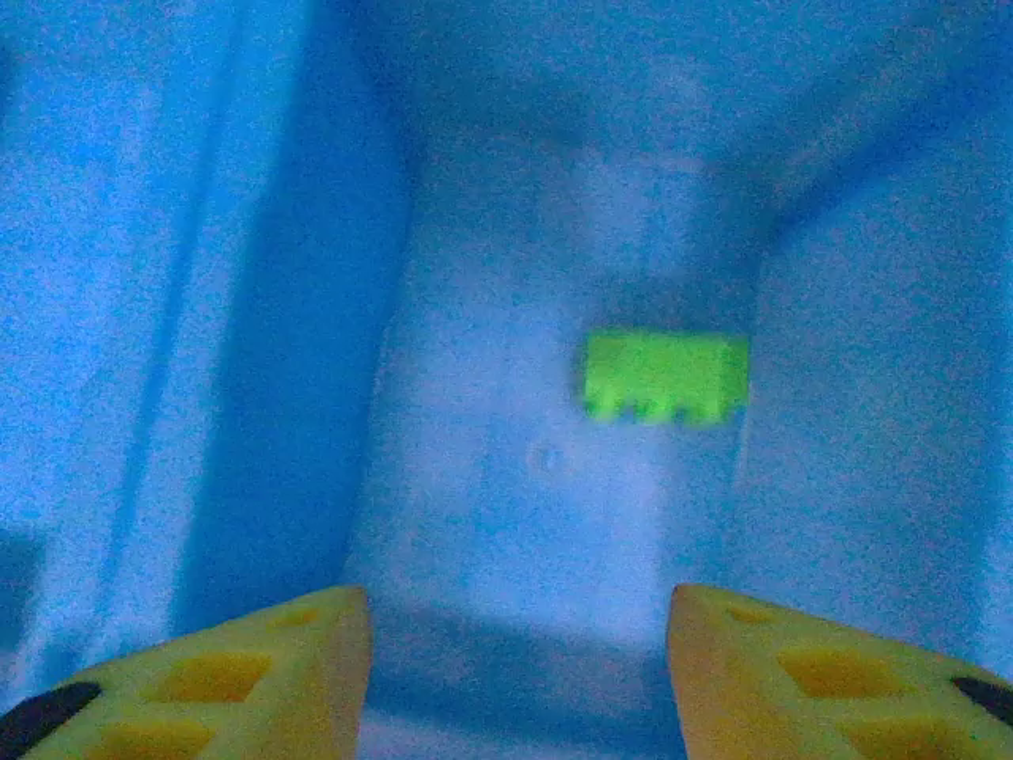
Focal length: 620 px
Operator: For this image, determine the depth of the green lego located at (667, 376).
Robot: around 18.2cm
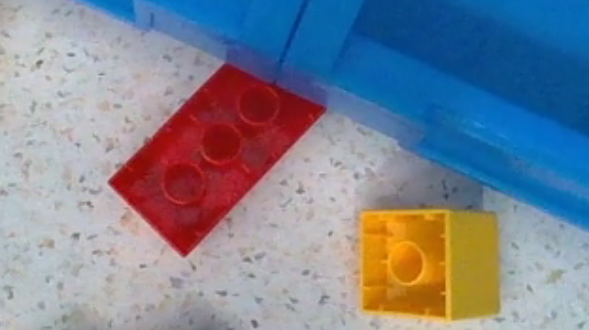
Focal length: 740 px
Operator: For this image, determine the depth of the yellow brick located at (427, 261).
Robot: around 21.4cm
